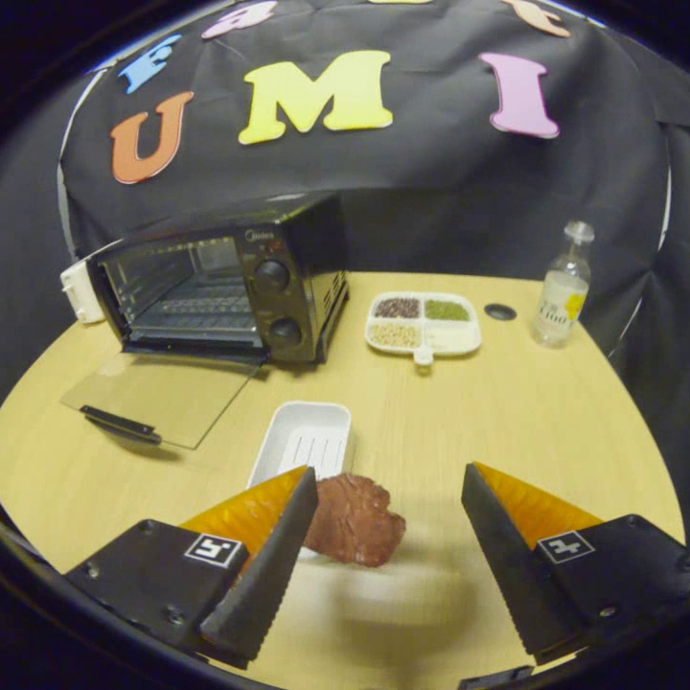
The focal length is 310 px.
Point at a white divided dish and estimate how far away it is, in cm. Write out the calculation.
Pixel: (426, 336)
Edge pixels: (365, 327), (479, 330)
Apparent span = √((479 − 365)² + (330 − 327)²) = 114 px
True span ≈ 15.6 cm
Distance from the camera = focal length × true span / apparent span = 310 × 15.6 / 114 = 42.4 cm
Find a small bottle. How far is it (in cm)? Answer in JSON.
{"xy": [567, 279], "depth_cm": 33.3}
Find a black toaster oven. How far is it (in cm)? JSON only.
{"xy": [222, 284], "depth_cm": 48.2}
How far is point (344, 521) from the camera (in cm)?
13.0
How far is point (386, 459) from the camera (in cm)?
26.3
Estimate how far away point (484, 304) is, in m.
0.501
